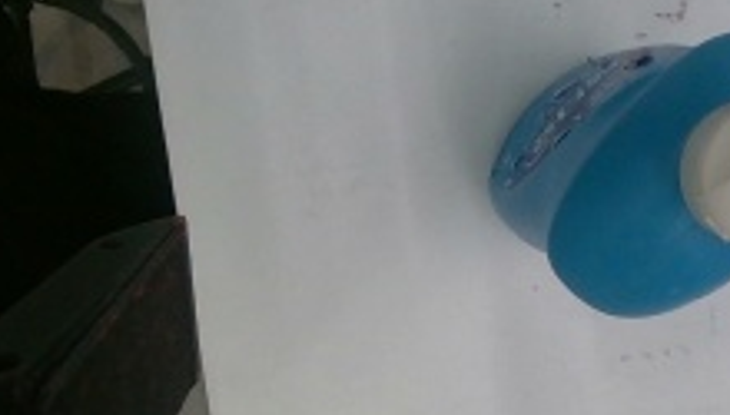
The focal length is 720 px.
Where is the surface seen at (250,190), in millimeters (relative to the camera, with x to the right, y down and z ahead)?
(-53, -8, 345)

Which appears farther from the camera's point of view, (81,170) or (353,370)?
(81,170)

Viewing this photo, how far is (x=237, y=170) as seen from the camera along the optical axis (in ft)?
1.130

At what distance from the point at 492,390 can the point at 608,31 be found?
7.07 inches

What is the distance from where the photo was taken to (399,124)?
0.337m

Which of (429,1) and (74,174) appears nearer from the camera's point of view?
(429,1)

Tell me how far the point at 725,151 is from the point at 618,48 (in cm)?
19.7

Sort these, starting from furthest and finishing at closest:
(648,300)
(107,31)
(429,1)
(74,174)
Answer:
(107,31)
(74,174)
(429,1)
(648,300)

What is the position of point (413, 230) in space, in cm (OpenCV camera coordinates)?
(2.3, 1.1, 34.3)

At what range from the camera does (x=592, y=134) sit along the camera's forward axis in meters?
0.189

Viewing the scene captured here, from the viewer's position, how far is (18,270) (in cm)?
51.0

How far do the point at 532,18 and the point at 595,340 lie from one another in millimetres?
157

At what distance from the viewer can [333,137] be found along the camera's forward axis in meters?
0.339

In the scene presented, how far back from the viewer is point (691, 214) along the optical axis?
163 millimetres

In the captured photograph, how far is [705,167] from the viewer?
0.147m

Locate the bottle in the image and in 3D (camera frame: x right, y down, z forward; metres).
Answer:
(648,204), at (0.068, -0.001, 0.169)

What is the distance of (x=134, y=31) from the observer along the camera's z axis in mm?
920

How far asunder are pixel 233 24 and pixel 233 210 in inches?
3.38
